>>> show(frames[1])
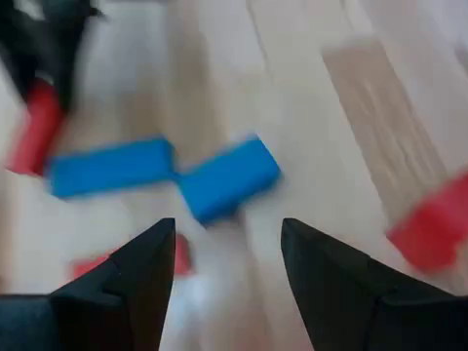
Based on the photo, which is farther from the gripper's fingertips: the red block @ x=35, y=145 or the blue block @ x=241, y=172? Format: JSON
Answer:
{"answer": "red block"}
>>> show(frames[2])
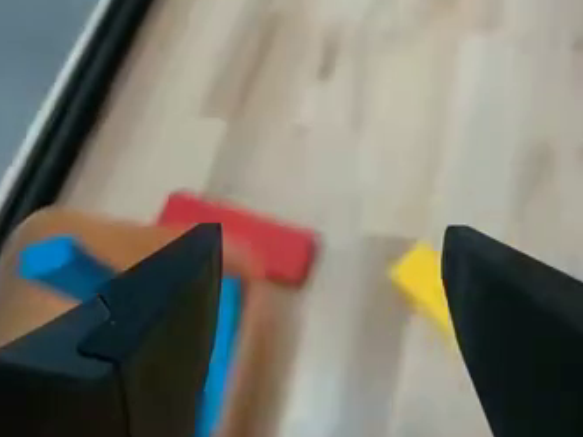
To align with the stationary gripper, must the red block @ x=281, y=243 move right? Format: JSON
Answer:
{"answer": true}
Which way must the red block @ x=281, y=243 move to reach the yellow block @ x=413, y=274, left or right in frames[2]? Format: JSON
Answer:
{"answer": "right"}
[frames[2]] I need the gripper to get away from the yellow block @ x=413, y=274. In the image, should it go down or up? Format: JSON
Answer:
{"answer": "up"}
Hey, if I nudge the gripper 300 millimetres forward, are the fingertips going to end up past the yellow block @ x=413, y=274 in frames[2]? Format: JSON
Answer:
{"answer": true}
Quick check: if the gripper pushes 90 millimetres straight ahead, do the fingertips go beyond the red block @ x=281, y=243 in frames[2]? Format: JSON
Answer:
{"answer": false}
